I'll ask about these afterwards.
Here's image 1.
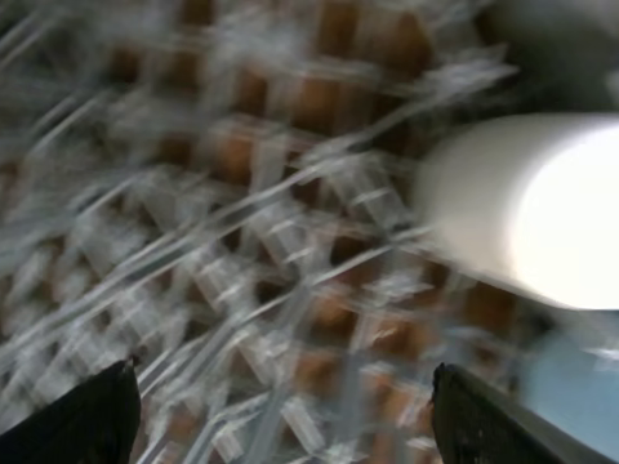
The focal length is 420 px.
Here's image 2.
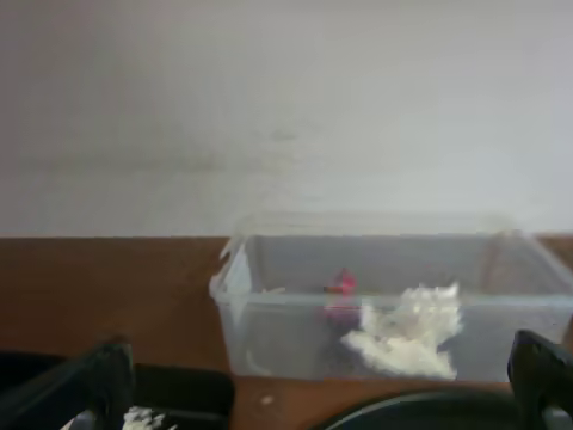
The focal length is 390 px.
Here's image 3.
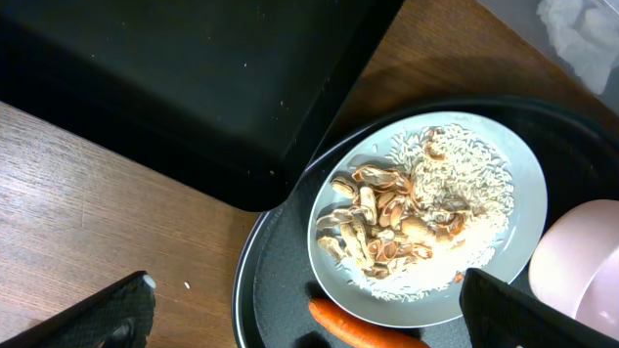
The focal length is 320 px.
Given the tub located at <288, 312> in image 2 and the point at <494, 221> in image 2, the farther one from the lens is the point at <494, 221> in image 2.
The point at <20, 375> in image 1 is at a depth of 291 millimetres.
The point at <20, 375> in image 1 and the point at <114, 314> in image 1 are 99 millimetres apart.
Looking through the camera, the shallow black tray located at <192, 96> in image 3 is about 217 millimetres away.
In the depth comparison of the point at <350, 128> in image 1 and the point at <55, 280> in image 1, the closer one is the point at <350, 128> in image 1.
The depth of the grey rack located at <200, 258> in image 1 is 249 millimetres.
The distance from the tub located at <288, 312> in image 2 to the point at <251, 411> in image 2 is 92 millimetres.
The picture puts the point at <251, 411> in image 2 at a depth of 330 millimetres.
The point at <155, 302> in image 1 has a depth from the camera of 261 millimetres.
